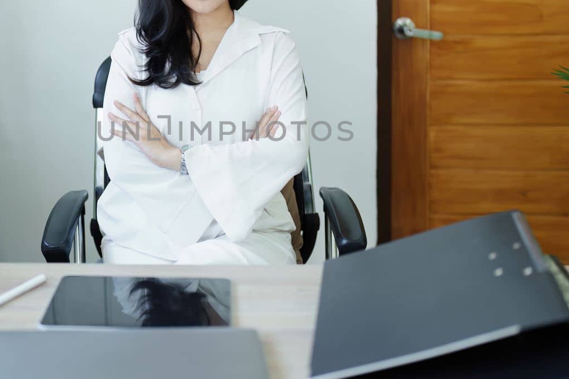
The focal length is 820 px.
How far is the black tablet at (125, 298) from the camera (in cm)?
100.7
